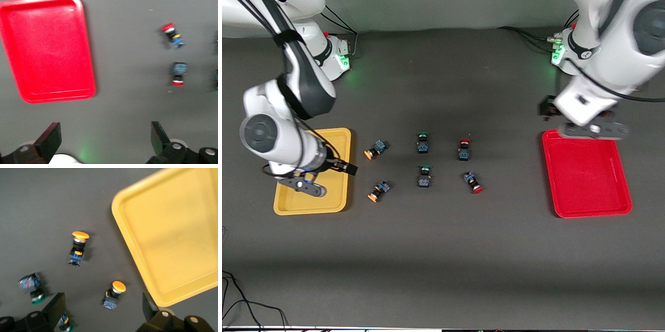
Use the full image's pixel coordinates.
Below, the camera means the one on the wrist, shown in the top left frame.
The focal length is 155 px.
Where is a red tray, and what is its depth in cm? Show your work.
Location: (43, 48)
Endpoints: (7, 56), (89, 43)
Apparent size = √((89 - 7)² + (56 - 43)²) = 83 px
Actual size ≈ 27.1 cm
Distance = focal length · actual size / apparent size = 155 · 27.1 / 83 = 50.6 cm
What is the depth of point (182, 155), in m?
0.096
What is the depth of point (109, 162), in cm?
65.9
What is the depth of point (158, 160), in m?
0.085
